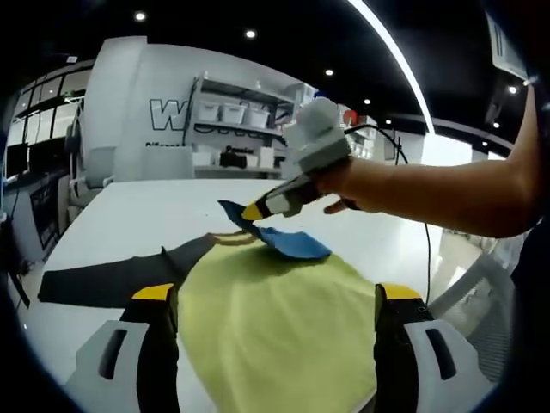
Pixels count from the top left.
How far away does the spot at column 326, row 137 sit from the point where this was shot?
The spot at column 326, row 137 sits 18.7 centimeters from the camera.
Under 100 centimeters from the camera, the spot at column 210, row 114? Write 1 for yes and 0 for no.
0
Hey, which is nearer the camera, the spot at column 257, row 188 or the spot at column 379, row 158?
Between the spot at column 257, row 188 and the spot at column 379, row 158, the lens is nearest to the spot at column 257, row 188.
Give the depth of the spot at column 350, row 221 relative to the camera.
The distance between the camera and the spot at column 350, row 221 comes out to 69.3 centimeters.
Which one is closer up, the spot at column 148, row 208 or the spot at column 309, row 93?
Depth-wise, of the spot at column 148, row 208 and the spot at column 309, row 93, the nearer is the spot at column 148, row 208.
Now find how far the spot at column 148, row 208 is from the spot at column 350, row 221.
distance from the spot at column 350, row 221 to the spot at column 148, row 208 is roughly 75.4 centimeters
